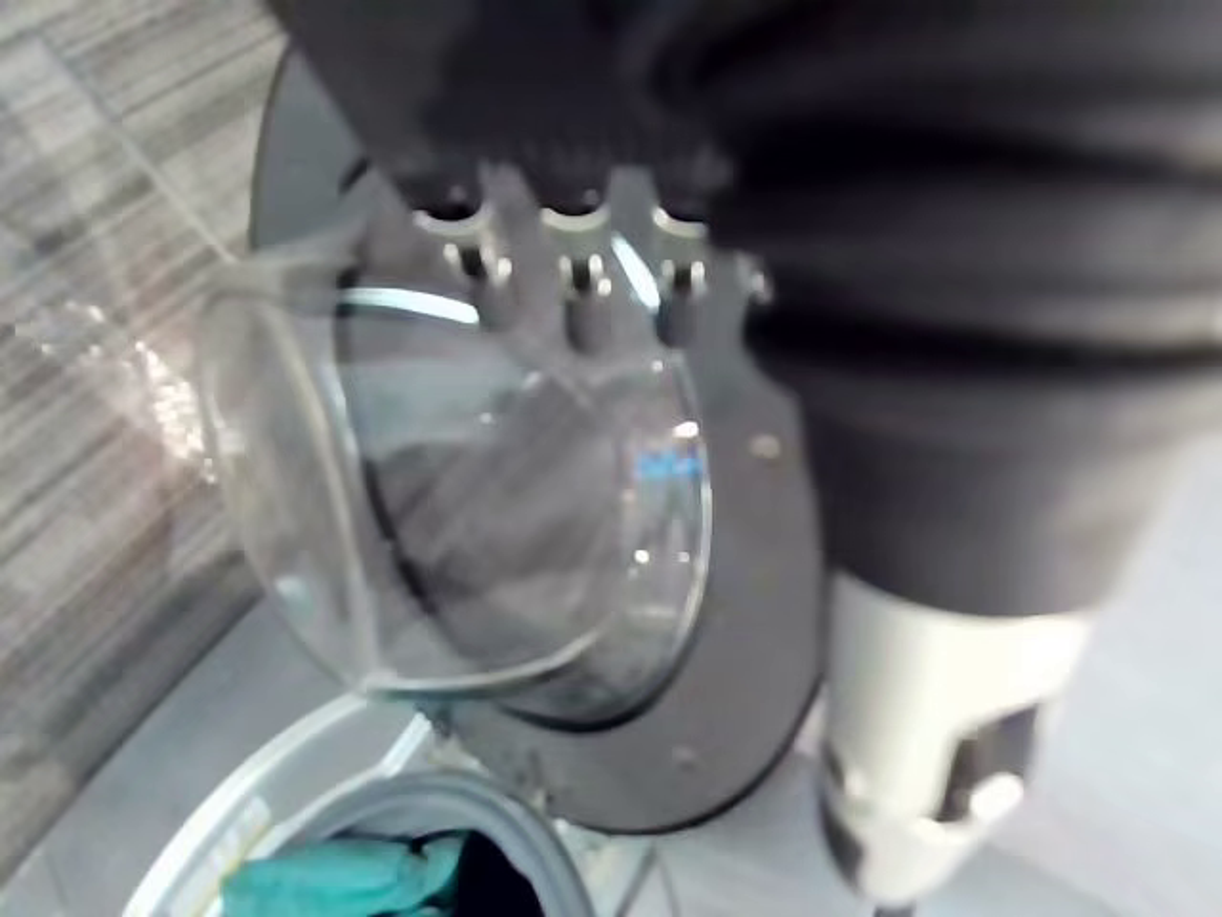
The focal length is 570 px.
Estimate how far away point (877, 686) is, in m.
0.08
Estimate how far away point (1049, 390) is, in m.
0.05
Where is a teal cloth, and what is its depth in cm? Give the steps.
Pixel: (333, 877)
Opposite edges: (231, 875), (453, 875)
Size in the image = 453 − 231 = 222 px
Physical size ≈ 15.6 cm
Depth = focal length × physical size ÷ size in the image = 570 × 15.6 ÷ 222 = 40.1 cm
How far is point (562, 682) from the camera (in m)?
0.28
